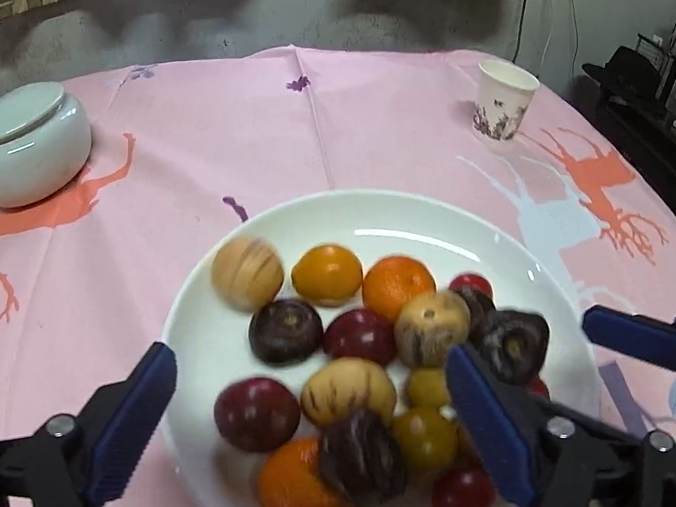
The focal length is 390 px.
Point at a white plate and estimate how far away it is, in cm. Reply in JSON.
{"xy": [374, 208], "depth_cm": 28.1}
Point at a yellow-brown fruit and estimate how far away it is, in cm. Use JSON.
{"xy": [432, 327], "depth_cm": 18.7}
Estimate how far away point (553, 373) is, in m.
0.21
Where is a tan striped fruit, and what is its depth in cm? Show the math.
Location: (247, 272)
Edges: (226, 242), (267, 303)
Apparent size = sqrt((267 - 226)^2 + (303 - 242)^2) = 73 px
Actual size ≈ 4.3 cm
Distance from the camera = focal length * actual size / apparent size = 390 * 4.3 / 73 = 23.0 cm
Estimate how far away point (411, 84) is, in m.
0.48
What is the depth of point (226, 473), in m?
0.17
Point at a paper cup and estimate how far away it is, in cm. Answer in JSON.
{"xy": [505, 106], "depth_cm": 36.6}
